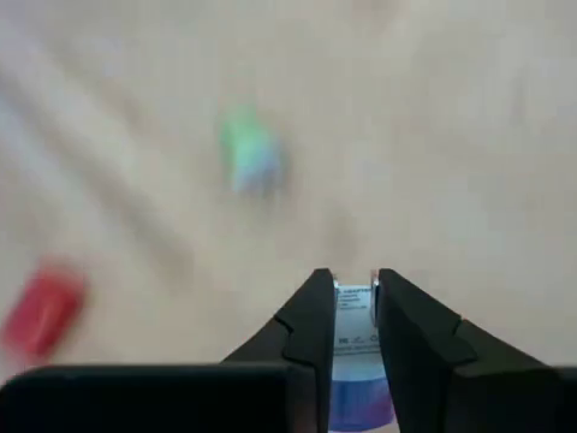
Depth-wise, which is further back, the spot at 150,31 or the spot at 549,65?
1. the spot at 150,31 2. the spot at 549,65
1. the spot at 150,31
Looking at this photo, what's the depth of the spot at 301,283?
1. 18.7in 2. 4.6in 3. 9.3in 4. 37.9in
3. 9.3in
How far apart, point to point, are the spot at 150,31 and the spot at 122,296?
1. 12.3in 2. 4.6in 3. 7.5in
3. 7.5in
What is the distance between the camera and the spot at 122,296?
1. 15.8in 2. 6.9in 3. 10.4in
3. 10.4in
